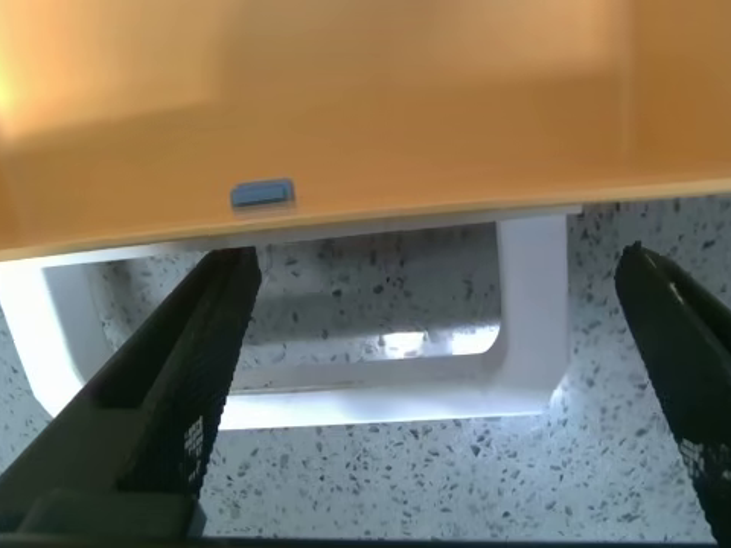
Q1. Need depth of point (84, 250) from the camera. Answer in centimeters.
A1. 10.9 cm

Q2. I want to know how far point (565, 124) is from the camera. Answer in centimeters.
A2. 13.6 cm

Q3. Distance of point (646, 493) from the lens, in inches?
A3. 6.4 in

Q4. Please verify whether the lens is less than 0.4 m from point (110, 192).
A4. Yep

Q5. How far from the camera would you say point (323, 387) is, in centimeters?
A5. 13.1 cm

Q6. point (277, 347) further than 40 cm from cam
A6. Nope

